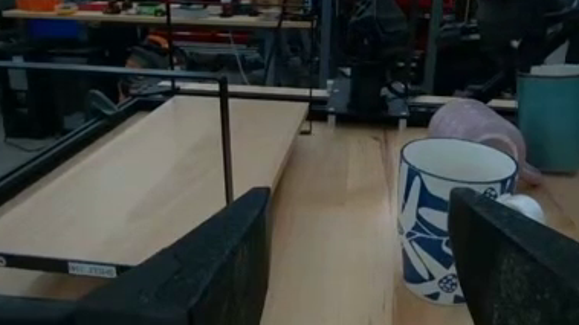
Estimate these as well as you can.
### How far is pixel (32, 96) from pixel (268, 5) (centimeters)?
About 173.4 centimeters.

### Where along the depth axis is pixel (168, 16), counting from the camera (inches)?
About 121.3 inches.

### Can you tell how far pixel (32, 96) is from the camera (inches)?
About 137.2 inches.

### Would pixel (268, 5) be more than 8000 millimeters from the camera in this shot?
Nope.

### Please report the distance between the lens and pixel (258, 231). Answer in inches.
About 3.6 inches.

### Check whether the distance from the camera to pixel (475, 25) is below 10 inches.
Nope.

